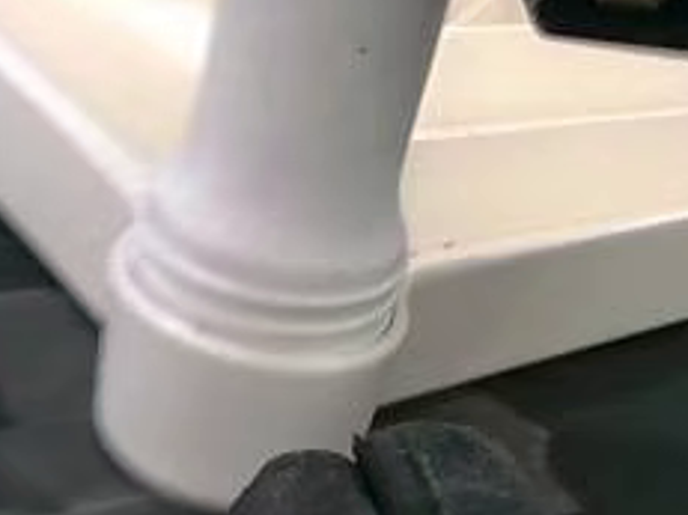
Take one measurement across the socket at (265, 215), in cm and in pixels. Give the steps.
Actual size: about 4.5 cm
Opposite edges: (138, 197), (406, 236)
Size in the image = sqrt((406 - 138)^2 + (236 - 197)^2) = 271 px
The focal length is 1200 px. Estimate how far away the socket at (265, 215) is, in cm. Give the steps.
Distance = focal length * actual size / size in the image = 1200 * 4.5 / 271 = 19.9 cm
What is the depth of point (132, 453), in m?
0.212
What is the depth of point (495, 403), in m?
0.242
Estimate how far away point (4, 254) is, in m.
0.268
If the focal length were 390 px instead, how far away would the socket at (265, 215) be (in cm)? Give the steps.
Distance = focal length * actual size / size in the image = 390 * 4.5 / 271 = 6.5 cm
